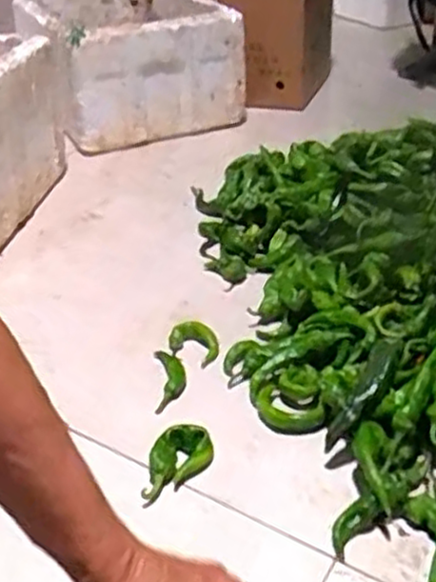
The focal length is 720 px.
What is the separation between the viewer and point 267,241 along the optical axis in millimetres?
994

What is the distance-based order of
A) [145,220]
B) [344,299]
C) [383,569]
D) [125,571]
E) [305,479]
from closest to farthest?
1. [125,571]
2. [383,569]
3. [305,479]
4. [344,299]
5. [145,220]

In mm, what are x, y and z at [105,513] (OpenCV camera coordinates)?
(-66, 130, 438)

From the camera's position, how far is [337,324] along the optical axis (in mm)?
788

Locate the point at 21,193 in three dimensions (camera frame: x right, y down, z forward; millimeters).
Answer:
(-297, -147, 1081)

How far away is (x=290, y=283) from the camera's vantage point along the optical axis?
33.17 inches

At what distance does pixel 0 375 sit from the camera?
39.4 centimetres

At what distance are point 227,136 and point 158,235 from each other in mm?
410

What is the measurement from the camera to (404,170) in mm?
842

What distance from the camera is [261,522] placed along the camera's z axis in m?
0.638

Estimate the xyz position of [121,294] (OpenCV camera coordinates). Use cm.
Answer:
(-12.4, 0.4, 93.1)

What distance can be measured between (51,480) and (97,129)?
0.971 meters

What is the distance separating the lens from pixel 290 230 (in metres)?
0.972

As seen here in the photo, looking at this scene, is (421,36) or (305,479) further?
(421,36)

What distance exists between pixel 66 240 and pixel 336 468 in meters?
0.552

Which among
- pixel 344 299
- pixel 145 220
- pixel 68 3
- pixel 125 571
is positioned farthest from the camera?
pixel 68 3

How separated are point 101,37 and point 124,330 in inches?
23.31

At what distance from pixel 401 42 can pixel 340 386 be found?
1.480 meters

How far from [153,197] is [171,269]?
23.9 cm

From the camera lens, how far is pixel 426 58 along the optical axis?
1.733m

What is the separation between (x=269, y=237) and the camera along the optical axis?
992mm

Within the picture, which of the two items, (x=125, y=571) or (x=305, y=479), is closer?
(x=125, y=571)
